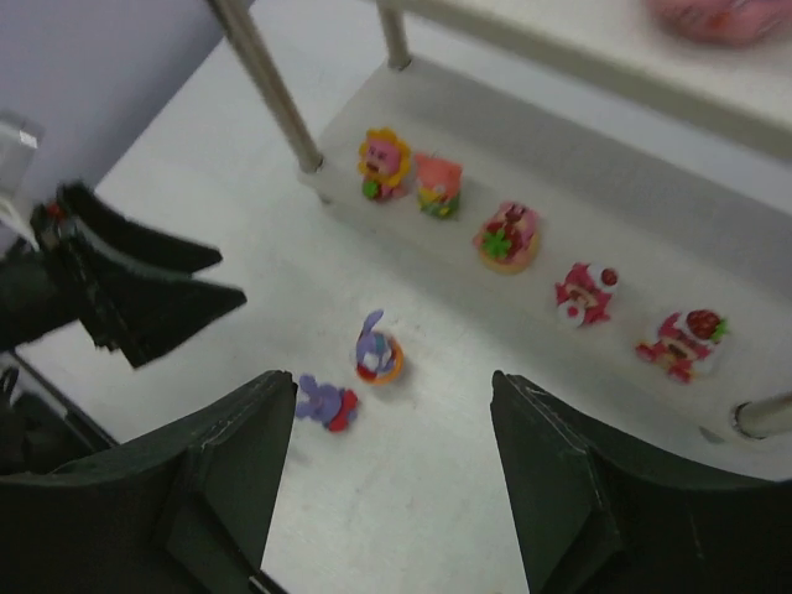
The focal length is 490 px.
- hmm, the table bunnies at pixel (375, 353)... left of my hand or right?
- Left.
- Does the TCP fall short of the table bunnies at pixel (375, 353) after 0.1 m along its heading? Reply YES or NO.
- YES.
